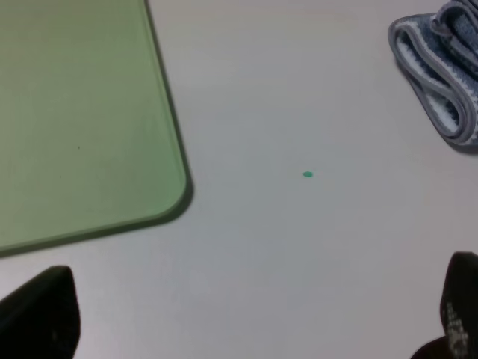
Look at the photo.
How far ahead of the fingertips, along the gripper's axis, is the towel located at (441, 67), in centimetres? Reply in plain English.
The fingertips would draw even with the towel located at (441, 67) after a forward move of 32.7 centimetres.
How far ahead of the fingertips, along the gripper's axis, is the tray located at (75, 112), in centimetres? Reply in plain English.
The fingertips would draw even with the tray located at (75, 112) after a forward move of 30.7 centimetres.
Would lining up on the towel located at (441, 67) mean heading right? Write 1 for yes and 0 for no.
1
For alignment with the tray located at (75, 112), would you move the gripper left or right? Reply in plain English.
The side of the gripper that the tray located at (75, 112) is on is the left.
